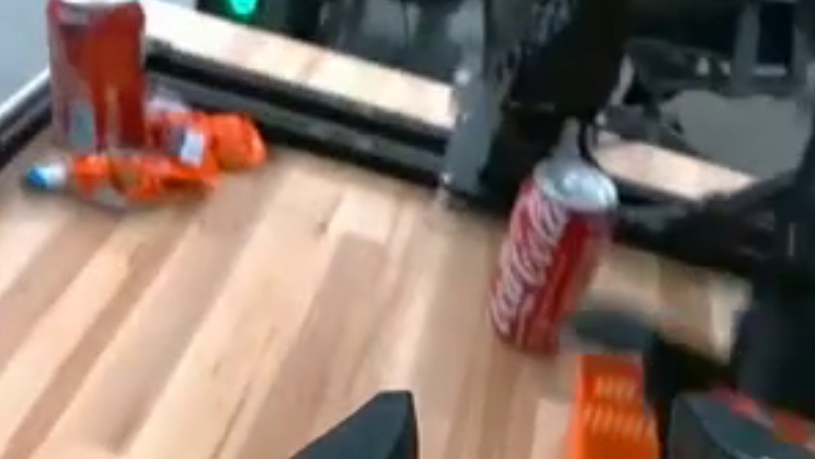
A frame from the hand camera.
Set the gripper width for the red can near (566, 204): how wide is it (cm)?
Around 6.1 centimeters, I'd say.

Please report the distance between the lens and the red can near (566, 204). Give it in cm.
Depth: 55.6 centimeters.

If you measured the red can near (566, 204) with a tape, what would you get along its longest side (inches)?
About 5.3 inches.

